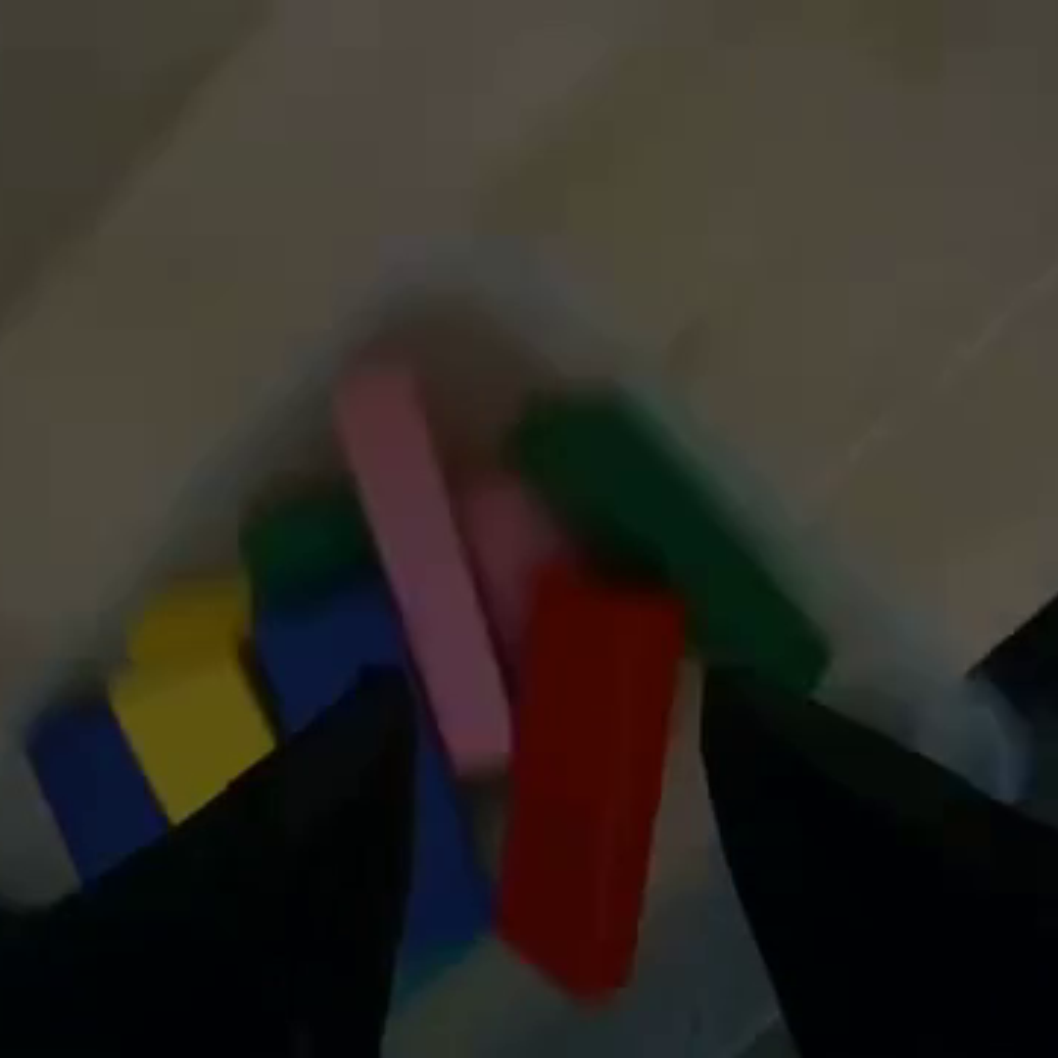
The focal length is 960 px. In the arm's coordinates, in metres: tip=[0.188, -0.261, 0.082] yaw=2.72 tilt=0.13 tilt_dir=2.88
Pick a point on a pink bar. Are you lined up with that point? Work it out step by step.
Pink bar: at (412, 559)
Where the gripper would land: (493, 532)
Offset right in the picture: about -0.014 m
Offset up in the picture: about 0.000 m
Picture right, in the arm's axes = (cos(yaw), sin(yaw)) = (cos(2.72), sin(2.72)) = (-0.912, 0.409)
Picture up, in the arm's axes = (-sin(yaw), cos(yaw)) = (-0.409, -0.912)
Move = offset right * picture right + offset up * picture up = -0.014 * (-0.912, 0.409) + 0.000 * (-0.409, -0.912) = (0.013, -0.006) m
New position = tip + move = (0.188, -0.261) + (0.013, -0.006) = (0.201, -0.267) m
Length of the move = sqrt(0.013^2 + (-0.006)^2) = 0.014 m
Lined up (within 0.02 m)? 0.014 < 0.02, so yes
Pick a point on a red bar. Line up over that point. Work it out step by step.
Red bar: at (580, 771)
Where the gripper would land: (493, 532)
Offset right in the picture: about 0.011 m
Offset up in the picture: about -0.035 m
Picture right, in the arm's axes = (cos(yaw), sin(yaw)) = (cos(2.72), sin(2.72)) = (-0.912, 0.409)
Picture up, in the arm's axes = (-sin(yaw), cos(yaw)) = (-0.409, -0.912)
Move = offset right * picture right + offset up * picture up = 0.011 * (-0.912, 0.409) + (-0.035) * (-0.409, -0.912) = (0.004, 0.036) m
New position = tip + move = (0.188, -0.261) + (0.004, 0.036) = (0.192, -0.225) m
Length of the move = sqrt(0.004^2 + 0.036^2) = 0.036 m
Lined up already (within 0.02 m)? 0.036 >= 0.02, so no
